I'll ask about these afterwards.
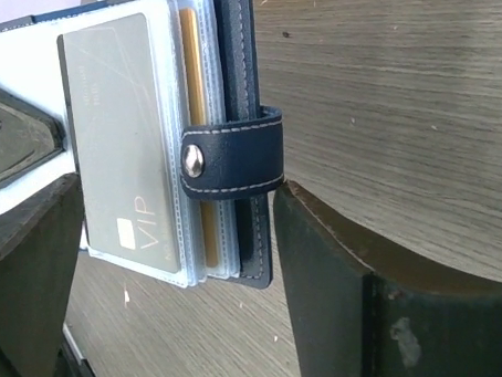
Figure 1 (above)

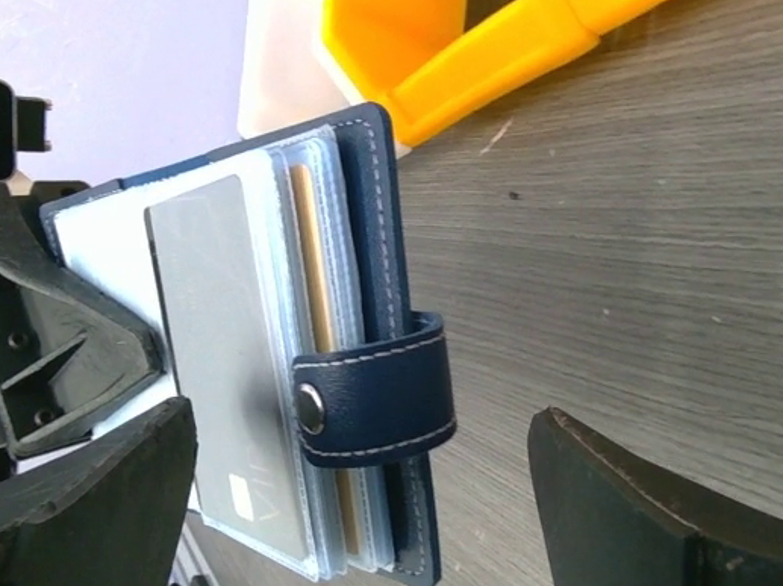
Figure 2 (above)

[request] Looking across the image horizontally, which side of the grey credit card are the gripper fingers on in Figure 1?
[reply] right
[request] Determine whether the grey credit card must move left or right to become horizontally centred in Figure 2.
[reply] right
